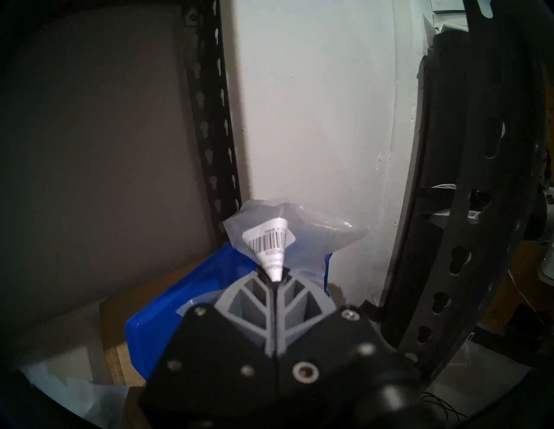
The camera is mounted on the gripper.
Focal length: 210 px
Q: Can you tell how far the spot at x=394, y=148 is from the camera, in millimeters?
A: 713 millimeters
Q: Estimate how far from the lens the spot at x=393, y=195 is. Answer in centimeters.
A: 78.1 centimeters
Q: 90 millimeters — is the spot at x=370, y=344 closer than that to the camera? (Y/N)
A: Y
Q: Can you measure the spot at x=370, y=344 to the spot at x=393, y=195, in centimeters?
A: 84.3 centimeters
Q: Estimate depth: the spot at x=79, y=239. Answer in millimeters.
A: 222 millimeters
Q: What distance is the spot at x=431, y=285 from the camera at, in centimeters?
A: 13.4 centimeters
